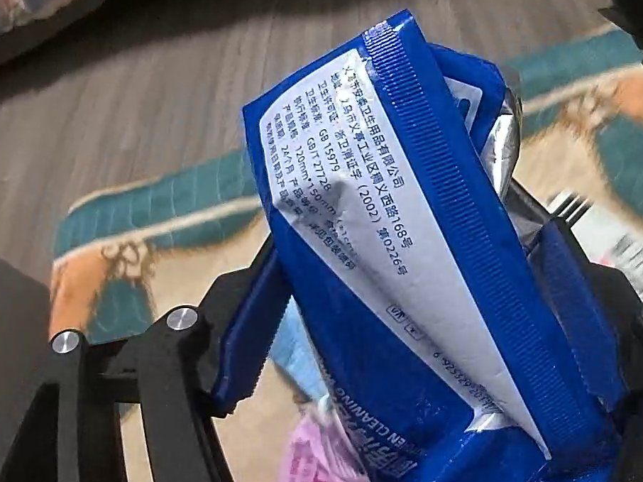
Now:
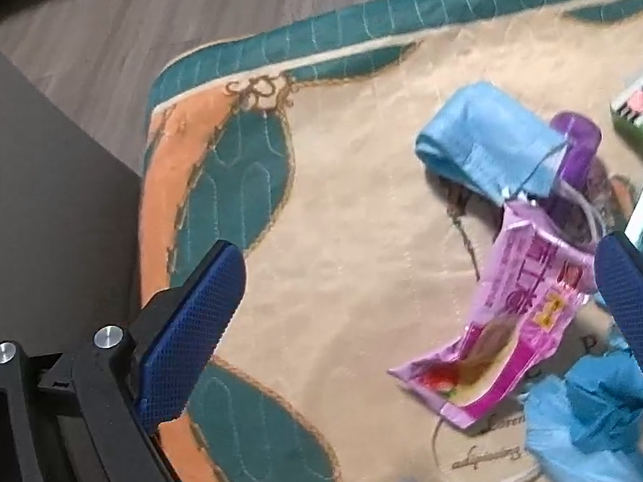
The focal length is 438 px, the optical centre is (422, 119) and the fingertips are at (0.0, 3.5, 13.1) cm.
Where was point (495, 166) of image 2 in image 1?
[314, 371]
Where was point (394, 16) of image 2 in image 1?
[243, 177]
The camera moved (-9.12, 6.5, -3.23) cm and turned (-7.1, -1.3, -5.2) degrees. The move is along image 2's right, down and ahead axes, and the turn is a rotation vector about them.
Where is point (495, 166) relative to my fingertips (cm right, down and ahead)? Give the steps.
In image 1: (314, 371)
Lens distortion: too large to triangulate
Depth ≈ 21.8 cm
Right of the camera = (x - centre x) · depth / focal length = (495 - 422) · 21.8 / 438 = 3.6 cm
Down from the camera = (y - centre y) · depth / focal length = (166 - 119) · 21.8 / 438 = 2.3 cm
Offset = (right, down, depth) - fingertips = (3.6, 2.3, 21.8) - (0.0, 3.5, 13.1) = (3.6, -1.2, 8.7) cm
Would the fingertips close on that exact spot? no
